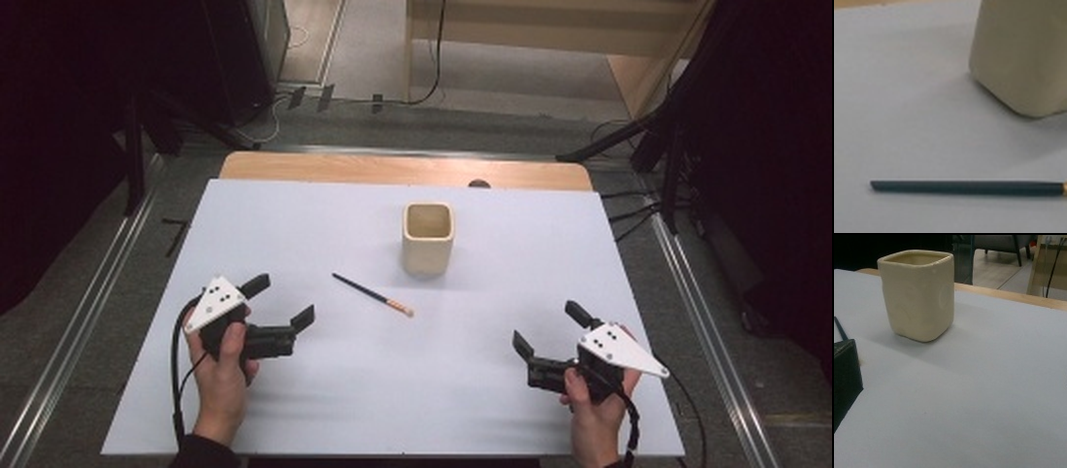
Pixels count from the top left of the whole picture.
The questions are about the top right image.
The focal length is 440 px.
Operator: Camera-to-cup at pixel (1051, 20) range? Roughly is fine. Reply in plain English.
Robot: Estimated at 27 centimeters.
Operator: What's farther from the viewpoint: pixel (897, 33) or the brush at pixel (997, 189)? Reply in plain English.
Robot: Pixel (897, 33), I'd say.
Operator: Give me the depth of pixel (1019, 65). Roughly is fine. Reply in plain English.
Robot: 29 centimeters, roughly.
Operator: Depth to pixel (836, 133), please. Roughly is fine. Reply in plain English.
Robot: It's 26 centimeters away.
Operator: How far from the camera would you say pixel (959, 43) is? Roughly is fine. Reply in plain English.
Robot: The camera is 39 centimeters from pixel (959, 43).
Operator: From this vantage point, how far off is pixel (893, 41)? Roughly is fine. Reply in plain English.
Robot: Roughly 38 centimeters from the viewpoint.
